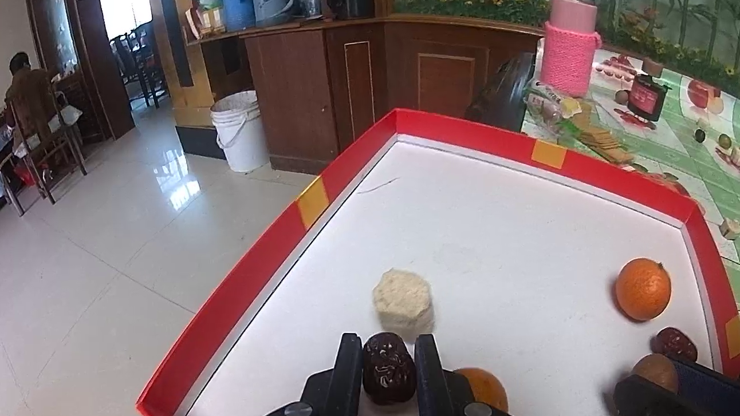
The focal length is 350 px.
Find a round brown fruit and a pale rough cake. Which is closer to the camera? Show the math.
Round brown fruit: pixel (655, 372), depth ≈ 10.9 cm
Pale rough cake: pixel (403, 301), depth ≈ 13.6 cm
Depths: 10.9 < 13.6
Closer: round brown fruit
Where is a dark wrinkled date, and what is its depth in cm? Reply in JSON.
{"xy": [389, 369], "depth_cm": 11.3}
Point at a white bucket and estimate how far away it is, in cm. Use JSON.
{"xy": [240, 128], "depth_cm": 157.1}
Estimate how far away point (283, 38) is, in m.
1.19
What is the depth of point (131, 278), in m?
1.20
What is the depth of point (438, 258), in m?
0.19
